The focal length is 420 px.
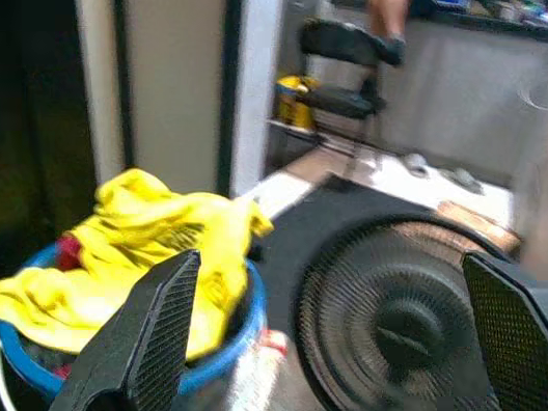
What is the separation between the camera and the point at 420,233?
1.766 ft

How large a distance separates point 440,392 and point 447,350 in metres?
0.060

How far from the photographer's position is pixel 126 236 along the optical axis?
58.9cm

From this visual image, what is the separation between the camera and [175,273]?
0.312 feet

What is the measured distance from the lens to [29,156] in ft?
1.908

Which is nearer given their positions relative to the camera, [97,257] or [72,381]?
[72,381]

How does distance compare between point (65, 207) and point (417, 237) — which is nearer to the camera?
point (417, 237)

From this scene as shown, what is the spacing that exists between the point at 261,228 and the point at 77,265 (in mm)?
269

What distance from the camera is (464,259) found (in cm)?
10.7

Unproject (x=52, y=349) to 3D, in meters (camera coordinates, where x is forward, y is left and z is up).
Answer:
(0.476, 0.248, -0.161)

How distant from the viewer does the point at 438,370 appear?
0.532 m

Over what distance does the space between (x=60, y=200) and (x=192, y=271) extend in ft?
2.038

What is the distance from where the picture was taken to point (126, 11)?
1.076 m

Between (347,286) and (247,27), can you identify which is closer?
(347,286)

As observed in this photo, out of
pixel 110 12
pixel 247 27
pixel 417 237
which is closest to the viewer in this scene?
pixel 417 237

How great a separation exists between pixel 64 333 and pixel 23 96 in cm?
30.6

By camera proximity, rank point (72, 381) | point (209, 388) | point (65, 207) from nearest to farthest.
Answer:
point (72, 381)
point (209, 388)
point (65, 207)

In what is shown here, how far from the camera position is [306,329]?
0.631 m

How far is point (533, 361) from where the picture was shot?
7.6cm

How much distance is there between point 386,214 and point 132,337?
1.701ft

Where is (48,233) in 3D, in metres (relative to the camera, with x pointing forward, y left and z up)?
(0.645, 0.341, -0.042)

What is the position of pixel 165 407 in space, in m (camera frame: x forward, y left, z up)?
(0.084, 0.022, -0.040)
